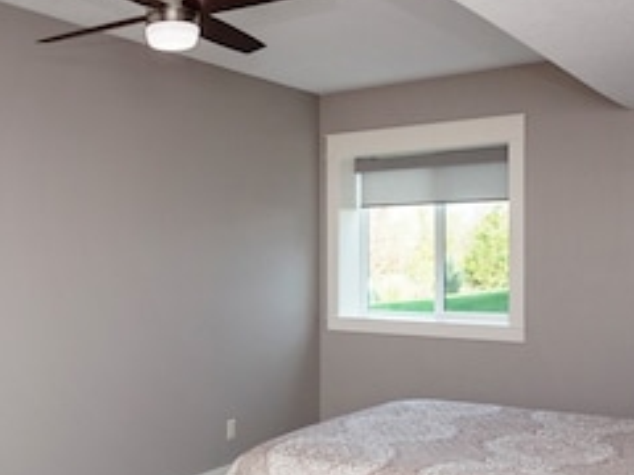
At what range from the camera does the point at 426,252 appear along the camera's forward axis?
590cm

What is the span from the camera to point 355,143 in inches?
233

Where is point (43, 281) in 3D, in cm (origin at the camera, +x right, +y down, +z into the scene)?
(-131, 21, 393)

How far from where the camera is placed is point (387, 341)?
582cm

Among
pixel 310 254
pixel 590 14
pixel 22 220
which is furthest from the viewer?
pixel 310 254

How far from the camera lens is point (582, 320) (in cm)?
525

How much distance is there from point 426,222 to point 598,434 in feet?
7.20

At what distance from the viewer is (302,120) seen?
5897mm

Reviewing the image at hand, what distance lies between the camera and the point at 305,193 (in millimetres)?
5893

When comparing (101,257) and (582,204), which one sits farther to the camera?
(582,204)

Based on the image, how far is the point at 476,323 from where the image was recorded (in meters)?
5.61

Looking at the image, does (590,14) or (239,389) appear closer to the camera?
(590,14)

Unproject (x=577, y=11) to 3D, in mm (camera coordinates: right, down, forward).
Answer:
(828, -734, 3092)

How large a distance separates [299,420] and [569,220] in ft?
6.90

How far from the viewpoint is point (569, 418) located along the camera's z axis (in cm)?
436

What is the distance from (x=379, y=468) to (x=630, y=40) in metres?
1.86

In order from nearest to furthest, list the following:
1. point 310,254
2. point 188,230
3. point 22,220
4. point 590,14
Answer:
point 590,14 < point 22,220 < point 188,230 < point 310,254

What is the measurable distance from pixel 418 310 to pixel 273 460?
262 cm

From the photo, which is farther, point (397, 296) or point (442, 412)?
point (397, 296)

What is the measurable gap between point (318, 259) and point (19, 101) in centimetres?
269

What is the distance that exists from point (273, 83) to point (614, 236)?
219 centimetres

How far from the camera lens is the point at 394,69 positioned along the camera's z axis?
5334 millimetres

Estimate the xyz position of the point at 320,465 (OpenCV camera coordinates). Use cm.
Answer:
(1, 90, 335)
